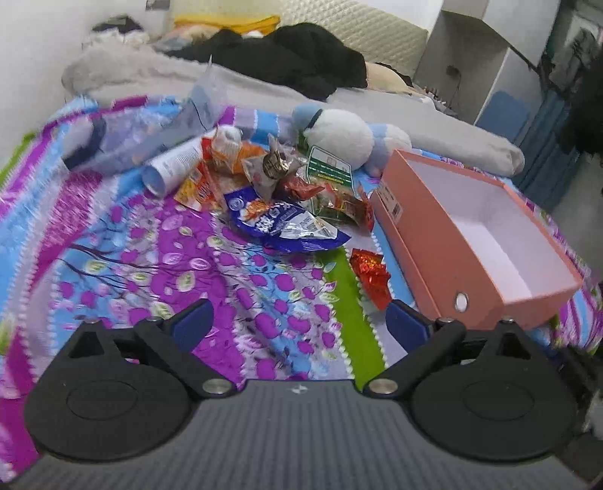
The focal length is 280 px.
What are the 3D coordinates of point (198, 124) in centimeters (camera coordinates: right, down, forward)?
(-17.3, -18.8, 42.4)

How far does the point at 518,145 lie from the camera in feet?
6.370

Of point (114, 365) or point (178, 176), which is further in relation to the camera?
point (178, 176)

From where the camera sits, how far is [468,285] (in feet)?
0.892

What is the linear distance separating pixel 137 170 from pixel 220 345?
0.964 ft

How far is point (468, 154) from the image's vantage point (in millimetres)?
799

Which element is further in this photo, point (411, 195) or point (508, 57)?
point (508, 57)

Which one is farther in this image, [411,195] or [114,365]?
[411,195]

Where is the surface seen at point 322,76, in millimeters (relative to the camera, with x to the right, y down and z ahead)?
(67, -534, 829)

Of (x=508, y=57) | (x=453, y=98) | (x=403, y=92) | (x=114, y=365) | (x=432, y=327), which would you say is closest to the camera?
(x=114, y=365)

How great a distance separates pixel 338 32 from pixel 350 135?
5.168 ft

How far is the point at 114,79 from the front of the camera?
56.9cm

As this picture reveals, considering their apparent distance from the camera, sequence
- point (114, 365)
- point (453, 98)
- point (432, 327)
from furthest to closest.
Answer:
point (453, 98), point (432, 327), point (114, 365)

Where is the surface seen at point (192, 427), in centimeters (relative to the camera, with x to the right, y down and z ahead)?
(-2.2, 3.8, 4.4)

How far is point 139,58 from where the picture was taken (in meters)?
0.573

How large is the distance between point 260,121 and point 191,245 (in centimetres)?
34.1

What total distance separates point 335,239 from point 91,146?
0.404 metres

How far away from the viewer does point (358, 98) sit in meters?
0.852

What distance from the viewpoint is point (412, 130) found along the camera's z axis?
718 millimetres

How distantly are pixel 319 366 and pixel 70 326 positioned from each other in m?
0.245

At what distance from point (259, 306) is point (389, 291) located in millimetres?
185

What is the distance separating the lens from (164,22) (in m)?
1.301

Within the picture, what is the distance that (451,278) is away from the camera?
0.299 metres
